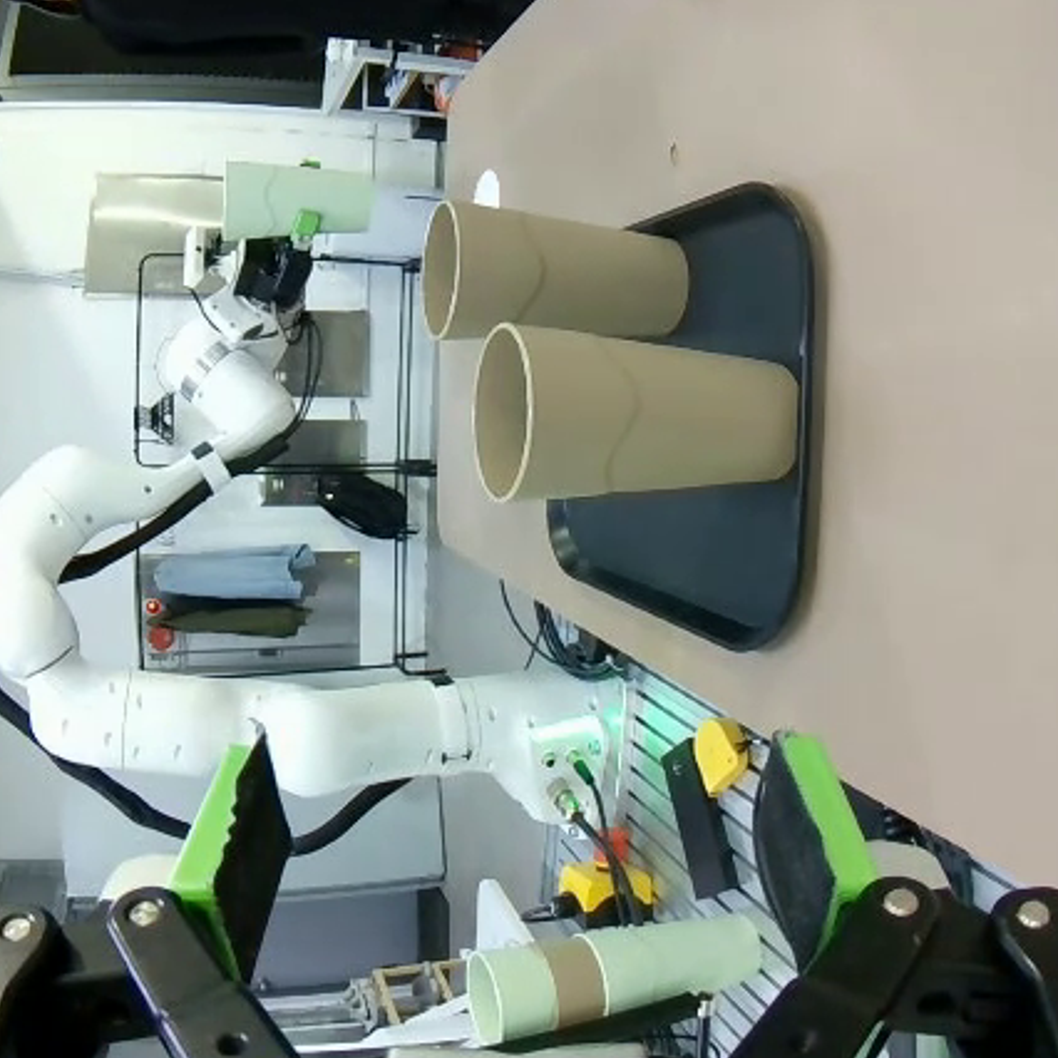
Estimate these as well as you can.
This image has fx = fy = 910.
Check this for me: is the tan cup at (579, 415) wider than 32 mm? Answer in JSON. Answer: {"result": true}
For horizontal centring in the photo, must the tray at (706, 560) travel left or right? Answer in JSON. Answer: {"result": "left"}
